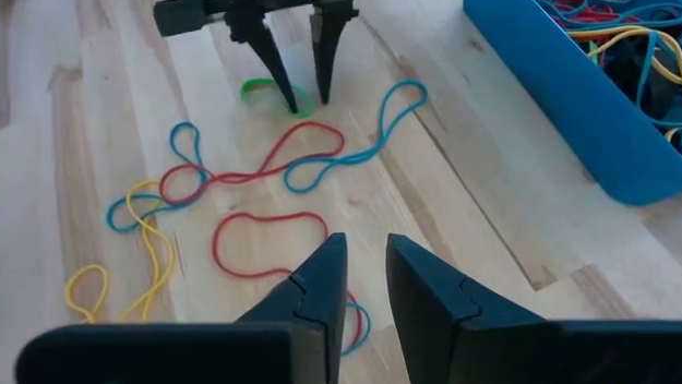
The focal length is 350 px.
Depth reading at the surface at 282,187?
273 mm
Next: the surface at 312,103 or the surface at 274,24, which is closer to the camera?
the surface at 312,103
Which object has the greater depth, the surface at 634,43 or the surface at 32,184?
the surface at 32,184
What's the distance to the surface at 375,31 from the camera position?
335 mm
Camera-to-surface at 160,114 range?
319 mm
